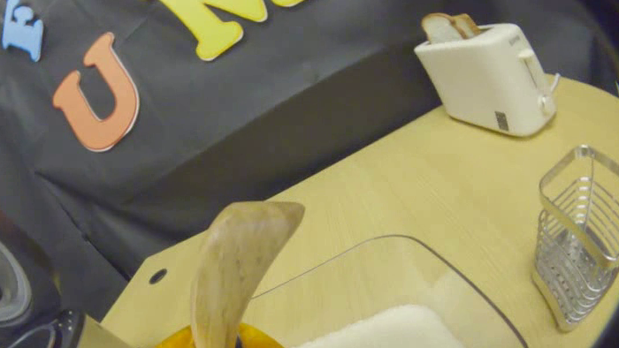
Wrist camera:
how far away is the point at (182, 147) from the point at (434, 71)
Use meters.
0.58 metres.
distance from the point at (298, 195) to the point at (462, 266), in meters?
0.39 metres.
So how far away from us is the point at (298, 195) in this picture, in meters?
0.60 metres.
